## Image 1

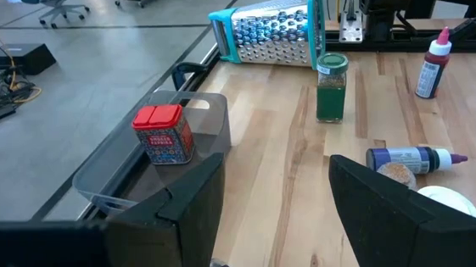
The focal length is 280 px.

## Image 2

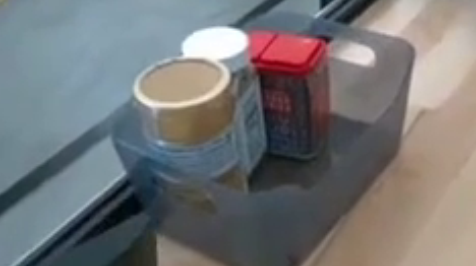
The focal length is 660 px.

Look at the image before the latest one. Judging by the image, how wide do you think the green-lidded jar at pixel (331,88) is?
About 4.1 cm
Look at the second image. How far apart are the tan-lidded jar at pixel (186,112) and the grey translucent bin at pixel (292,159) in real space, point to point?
About 10.2 cm
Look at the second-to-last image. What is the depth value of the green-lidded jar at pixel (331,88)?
About 40.8 cm
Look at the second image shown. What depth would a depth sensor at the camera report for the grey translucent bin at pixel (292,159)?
About 43.9 cm
